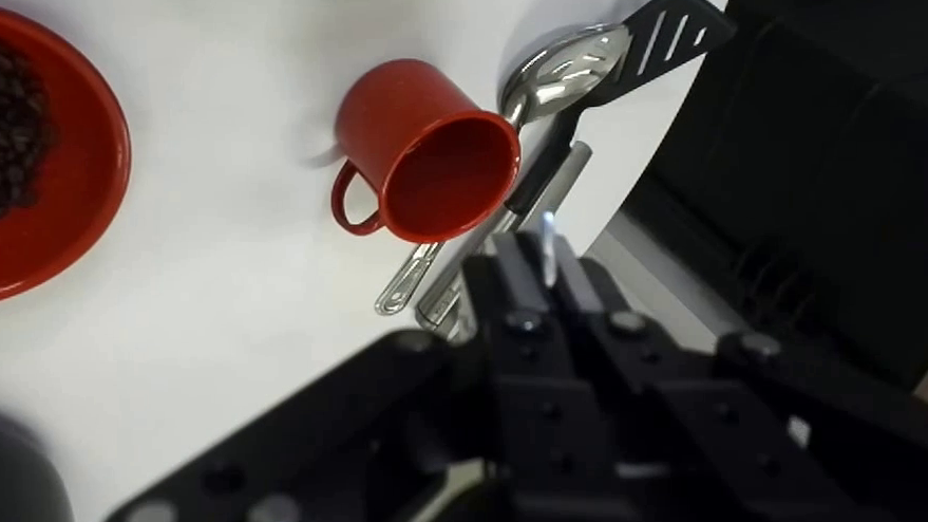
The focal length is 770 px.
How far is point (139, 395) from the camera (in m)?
0.55
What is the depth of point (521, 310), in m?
0.13
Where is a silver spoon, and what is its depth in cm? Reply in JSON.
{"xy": [578, 60], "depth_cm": 47.8}
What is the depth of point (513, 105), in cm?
49.9
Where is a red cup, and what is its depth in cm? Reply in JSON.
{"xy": [409, 132], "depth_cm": 40.3}
